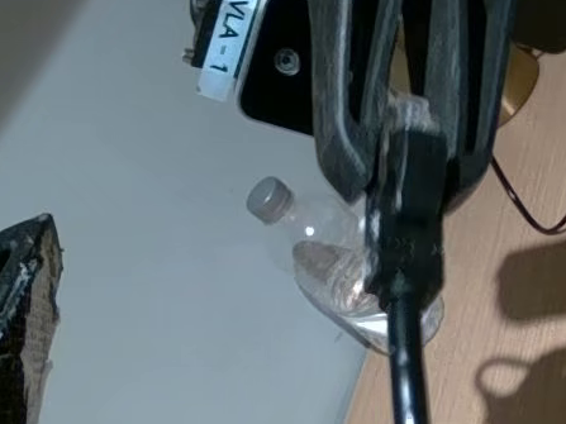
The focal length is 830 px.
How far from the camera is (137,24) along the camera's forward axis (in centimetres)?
63.9

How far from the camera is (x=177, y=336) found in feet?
1.960

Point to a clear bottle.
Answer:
(318, 256)

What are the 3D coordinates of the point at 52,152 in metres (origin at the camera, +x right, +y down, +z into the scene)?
(-0.156, -0.039, 0.569)

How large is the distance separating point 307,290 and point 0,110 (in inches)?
10.54

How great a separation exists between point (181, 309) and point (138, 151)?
120mm

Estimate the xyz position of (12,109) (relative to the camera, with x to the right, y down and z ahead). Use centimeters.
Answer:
(-18.0, -6.7, 55.7)

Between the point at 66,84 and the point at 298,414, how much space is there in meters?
0.305

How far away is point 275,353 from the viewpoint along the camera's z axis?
0.650m

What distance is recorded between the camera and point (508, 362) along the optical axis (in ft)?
1.918

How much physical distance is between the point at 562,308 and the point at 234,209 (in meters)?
0.259

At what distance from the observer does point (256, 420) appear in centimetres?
62.2

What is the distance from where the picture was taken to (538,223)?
2.146 ft

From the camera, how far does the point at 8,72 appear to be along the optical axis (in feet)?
1.840

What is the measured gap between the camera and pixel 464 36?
16.2 cm
